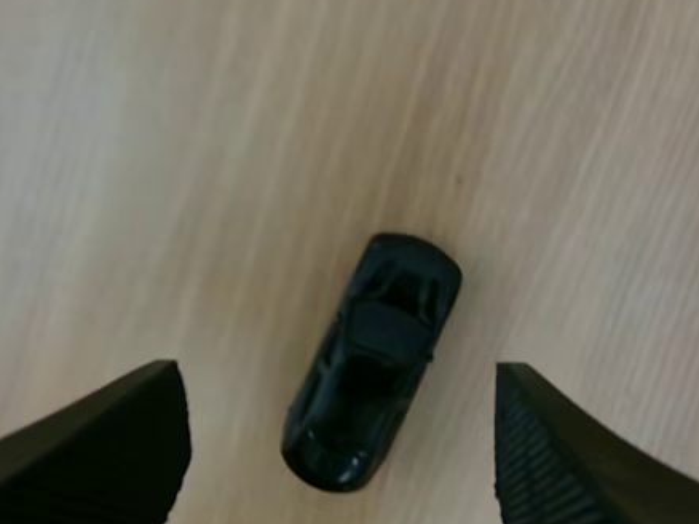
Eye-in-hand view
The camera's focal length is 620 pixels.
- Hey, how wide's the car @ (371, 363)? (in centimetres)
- About 2.8cm.
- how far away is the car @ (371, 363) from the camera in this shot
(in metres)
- About 0.160m.
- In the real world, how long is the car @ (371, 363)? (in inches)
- About 2.8in.
